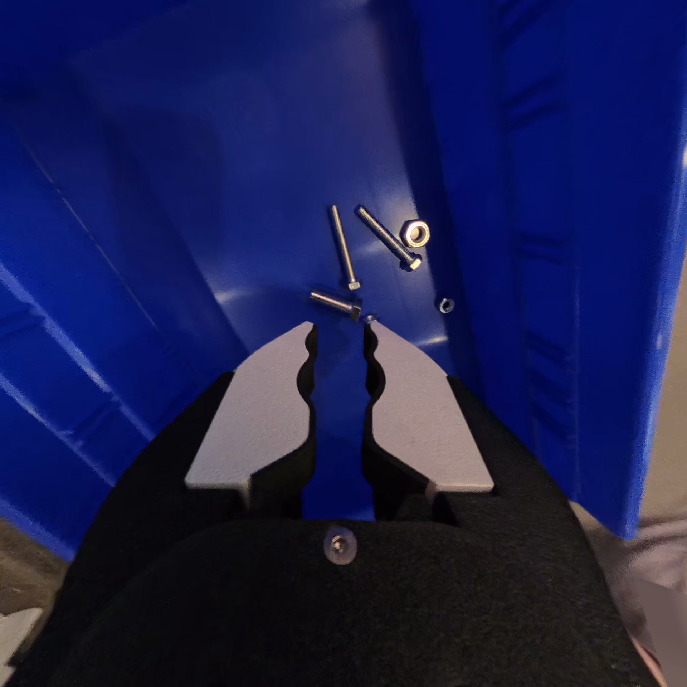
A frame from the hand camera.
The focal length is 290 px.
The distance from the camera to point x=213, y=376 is nineteen centimetres.
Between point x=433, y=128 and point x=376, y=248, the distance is six centimetres.
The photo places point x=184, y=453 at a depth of seven centimetres.
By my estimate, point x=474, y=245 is fifteen centimetres from the camera.
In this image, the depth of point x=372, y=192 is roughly fifteen centimetres.
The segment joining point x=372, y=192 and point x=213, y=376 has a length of fifteen centimetres.
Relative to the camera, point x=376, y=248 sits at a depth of sixteen centimetres.
